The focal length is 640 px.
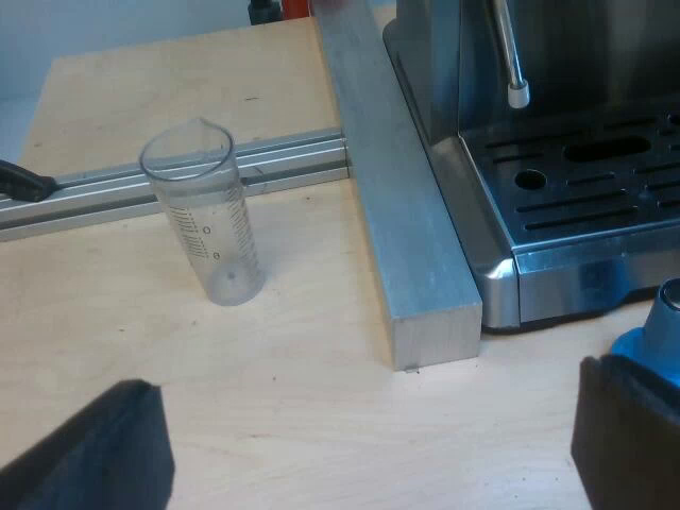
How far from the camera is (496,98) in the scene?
42.6cm

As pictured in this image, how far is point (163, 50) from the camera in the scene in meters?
0.675

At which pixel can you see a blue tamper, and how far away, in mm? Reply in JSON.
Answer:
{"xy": [661, 335], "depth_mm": 322}

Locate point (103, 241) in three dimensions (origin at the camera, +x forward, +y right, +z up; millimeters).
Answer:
(483, -183, 22)

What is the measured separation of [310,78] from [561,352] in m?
0.364

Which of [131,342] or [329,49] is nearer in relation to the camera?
[131,342]

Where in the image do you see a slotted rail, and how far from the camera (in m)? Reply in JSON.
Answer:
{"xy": [266, 159], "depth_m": 0.496}

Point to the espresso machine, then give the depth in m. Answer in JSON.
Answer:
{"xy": [579, 186], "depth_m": 0.390}

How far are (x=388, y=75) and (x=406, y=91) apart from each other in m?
0.033

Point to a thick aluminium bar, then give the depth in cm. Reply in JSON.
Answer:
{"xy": [398, 203], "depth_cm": 40.9}

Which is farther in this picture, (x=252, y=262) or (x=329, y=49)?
(x=329, y=49)

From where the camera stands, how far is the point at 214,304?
431 millimetres

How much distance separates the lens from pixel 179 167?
1.238ft

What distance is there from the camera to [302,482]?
13.34 inches

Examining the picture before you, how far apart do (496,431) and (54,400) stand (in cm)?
25.9

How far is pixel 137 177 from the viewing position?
0.500 m

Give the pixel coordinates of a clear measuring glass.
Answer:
(204, 218)

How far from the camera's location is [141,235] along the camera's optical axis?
19.09 inches

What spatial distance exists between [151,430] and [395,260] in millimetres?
272

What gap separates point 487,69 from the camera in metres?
0.411

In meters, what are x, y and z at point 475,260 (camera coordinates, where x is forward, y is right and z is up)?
(0.365, 0.072, 0.006)

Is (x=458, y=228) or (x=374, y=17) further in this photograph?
(x=374, y=17)
